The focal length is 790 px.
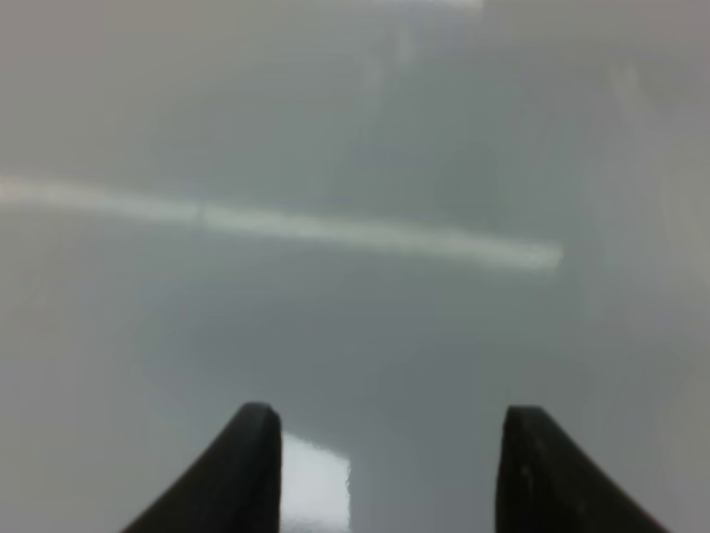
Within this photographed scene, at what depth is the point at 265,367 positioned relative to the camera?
266mm

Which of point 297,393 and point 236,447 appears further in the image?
point 297,393

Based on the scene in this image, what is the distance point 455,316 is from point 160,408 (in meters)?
0.104

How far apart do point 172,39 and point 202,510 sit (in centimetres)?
20.0

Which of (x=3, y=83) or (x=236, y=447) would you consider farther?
(x=3, y=83)

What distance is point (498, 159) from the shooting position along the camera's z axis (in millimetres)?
256

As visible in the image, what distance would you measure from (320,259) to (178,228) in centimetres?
4.8

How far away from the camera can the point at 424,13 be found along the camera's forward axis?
0.831 ft

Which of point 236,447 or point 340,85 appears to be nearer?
point 236,447

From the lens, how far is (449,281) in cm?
26.0

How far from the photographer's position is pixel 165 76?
10.16 inches

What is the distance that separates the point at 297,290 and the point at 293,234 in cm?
1.9

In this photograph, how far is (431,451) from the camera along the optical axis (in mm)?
267

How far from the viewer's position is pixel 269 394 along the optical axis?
26.7 cm

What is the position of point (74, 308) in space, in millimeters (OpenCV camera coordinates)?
(-94, 14, 267)

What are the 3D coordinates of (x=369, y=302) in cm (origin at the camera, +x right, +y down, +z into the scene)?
(0.5, 1.2, 26.2)

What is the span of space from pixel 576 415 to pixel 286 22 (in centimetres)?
15.9

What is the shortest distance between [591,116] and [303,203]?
0.096 meters

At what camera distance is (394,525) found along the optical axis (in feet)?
0.889

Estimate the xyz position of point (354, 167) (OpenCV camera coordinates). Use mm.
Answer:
(0, -33, 258)

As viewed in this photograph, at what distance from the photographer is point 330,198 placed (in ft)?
0.851
